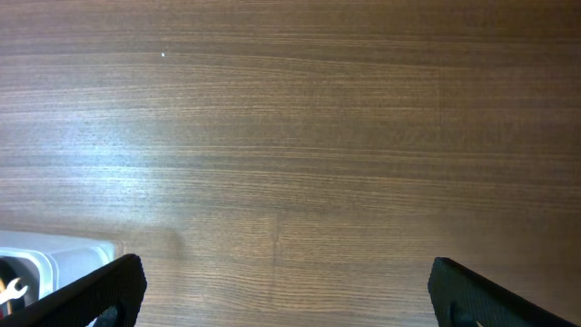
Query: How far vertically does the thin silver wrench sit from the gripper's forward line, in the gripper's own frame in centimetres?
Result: down by 18.8 centimeters
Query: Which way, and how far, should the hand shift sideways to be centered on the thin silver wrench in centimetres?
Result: left by 29.2 centimeters
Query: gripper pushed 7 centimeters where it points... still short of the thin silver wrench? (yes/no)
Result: yes
